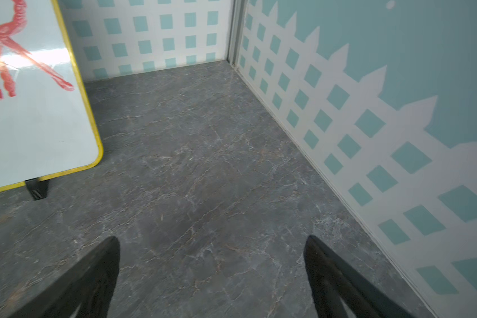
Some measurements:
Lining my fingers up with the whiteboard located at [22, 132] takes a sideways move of 252 mm left.
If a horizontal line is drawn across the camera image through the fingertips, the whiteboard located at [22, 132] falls above it.
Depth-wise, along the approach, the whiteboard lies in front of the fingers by 164 mm.
